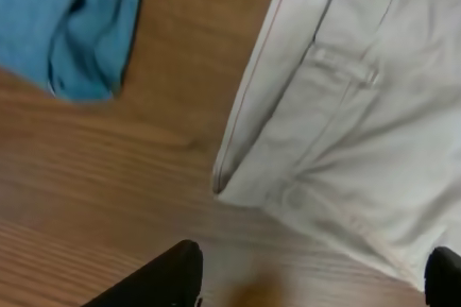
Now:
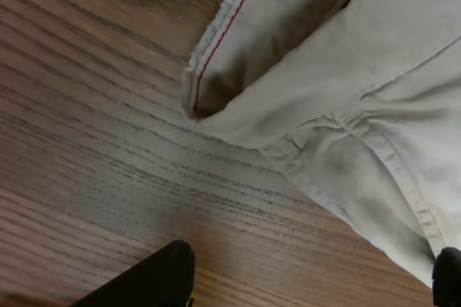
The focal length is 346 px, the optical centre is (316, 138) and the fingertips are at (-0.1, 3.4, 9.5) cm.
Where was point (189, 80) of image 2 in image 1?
[214, 179]
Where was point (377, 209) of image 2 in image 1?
[330, 226]
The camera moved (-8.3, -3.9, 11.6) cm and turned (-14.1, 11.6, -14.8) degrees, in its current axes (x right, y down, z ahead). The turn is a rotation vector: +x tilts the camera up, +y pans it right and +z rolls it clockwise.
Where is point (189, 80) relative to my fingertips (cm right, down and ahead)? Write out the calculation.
Same point in image 1: (214, 179)
Lens distortion: small
With the camera's turn undone = (214, 179) rotated by (14.1, -11.6, 14.8) degrees = (134, 54)
Shift in x = 134 - 189 = -55 px
Pixels from centre = 134 - 316 = -182 px
Depth = (focal length * move right - pixels from centre * move ahead) / shift = (346 * (-8.3) - (-182) * 11.6) / (-55) = (-2871.8 - (-2111.2)) / (-55) = -760.6 / (-55) = 13.8 cm
Right of the camera = (x - centre x) * depth / focal length = (189 - 316) * 13.8 / 346 = -5.1 cm
Down from the camera = (y - centre y) * depth / focal length = (80 - 138) * 13.8 / 346 = -2.3 cm
Offset = (right, down, depth) - fingertips = (-5.1, -2.3, 13.8) - (-0.1, 3.4, 9.5) = (-5.0, -5.7, 4.3) cm
Would the fingertips close on that exact spot? no
